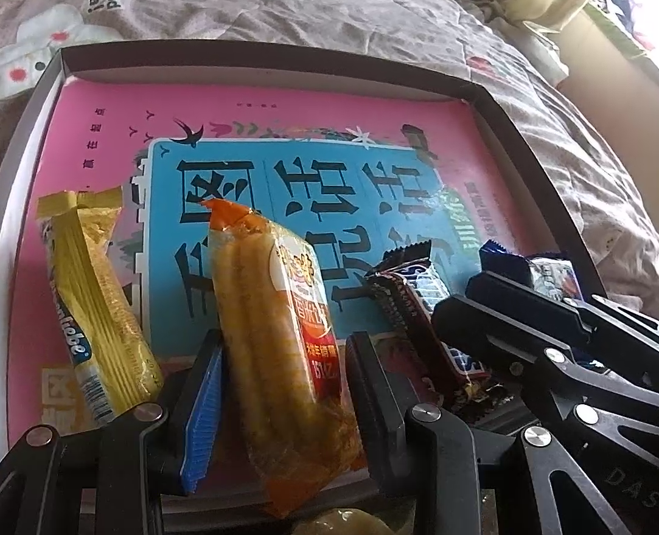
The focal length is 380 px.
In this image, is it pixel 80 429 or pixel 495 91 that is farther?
pixel 495 91

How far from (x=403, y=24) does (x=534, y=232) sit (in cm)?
32.6

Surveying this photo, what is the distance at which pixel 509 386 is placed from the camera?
0.118 m

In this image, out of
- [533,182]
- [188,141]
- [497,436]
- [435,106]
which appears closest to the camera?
[497,436]

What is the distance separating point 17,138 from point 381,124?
0.691ft

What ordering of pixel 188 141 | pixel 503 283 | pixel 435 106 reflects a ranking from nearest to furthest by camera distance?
pixel 503 283 → pixel 188 141 → pixel 435 106

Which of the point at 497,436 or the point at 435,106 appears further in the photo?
the point at 435,106

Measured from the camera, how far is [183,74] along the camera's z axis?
0.191 metres

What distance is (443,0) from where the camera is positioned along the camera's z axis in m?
0.572

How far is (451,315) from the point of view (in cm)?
13.4

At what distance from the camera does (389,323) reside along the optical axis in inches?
6.39

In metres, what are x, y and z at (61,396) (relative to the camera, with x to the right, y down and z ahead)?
(-0.094, 0.049, 0.104)

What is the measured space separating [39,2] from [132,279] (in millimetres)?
315

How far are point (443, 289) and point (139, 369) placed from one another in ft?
0.404

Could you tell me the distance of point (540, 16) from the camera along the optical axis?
1.123 meters

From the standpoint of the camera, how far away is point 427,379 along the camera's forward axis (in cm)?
14.9

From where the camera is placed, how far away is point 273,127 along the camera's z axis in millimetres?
200

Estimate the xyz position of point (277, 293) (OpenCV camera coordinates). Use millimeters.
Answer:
(-15, 8, 112)

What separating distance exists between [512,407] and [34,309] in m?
0.211

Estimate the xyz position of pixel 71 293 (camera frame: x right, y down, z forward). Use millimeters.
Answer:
(-82, 10, 99)

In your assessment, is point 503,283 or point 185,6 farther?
point 185,6

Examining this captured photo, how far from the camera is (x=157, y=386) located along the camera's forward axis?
102 millimetres

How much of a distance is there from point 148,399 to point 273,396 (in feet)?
0.122
